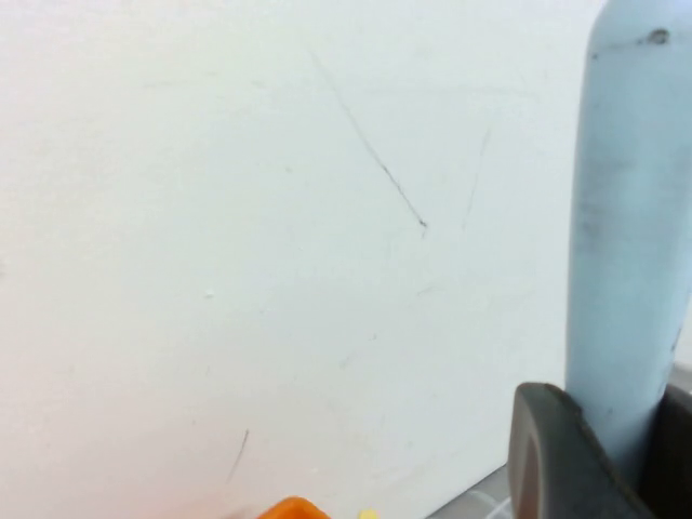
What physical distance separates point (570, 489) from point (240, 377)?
0.269 metres

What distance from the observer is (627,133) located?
9.3 cm

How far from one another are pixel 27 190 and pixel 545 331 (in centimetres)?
45.0

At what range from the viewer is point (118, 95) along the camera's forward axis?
235mm

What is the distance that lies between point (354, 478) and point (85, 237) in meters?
0.269

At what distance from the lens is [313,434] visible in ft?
1.292

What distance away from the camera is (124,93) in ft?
0.777

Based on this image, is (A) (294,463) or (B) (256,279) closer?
(B) (256,279)

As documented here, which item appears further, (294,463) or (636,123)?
(294,463)

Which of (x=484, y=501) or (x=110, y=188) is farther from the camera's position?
(x=484, y=501)

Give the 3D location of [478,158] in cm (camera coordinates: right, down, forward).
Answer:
(8.4, -6.8, 40.2)

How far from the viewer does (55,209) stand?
0.235 m

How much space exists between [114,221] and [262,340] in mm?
110

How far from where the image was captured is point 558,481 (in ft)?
0.264

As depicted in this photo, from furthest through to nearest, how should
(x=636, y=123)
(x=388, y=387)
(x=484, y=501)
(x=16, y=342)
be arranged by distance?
(x=484, y=501) → (x=388, y=387) → (x=16, y=342) → (x=636, y=123)

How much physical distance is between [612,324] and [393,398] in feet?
1.138

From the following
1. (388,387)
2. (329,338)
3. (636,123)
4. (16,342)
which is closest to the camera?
(636,123)

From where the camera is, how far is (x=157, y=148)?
25.3cm

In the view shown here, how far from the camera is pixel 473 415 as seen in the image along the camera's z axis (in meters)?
0.529

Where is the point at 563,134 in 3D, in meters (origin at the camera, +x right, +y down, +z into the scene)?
(0.156, -0.095, 0.464)

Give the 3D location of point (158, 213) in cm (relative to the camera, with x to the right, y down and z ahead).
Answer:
(-7.4, -2.2, 26.3)

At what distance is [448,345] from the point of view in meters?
0.466

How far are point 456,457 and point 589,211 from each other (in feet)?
1.536
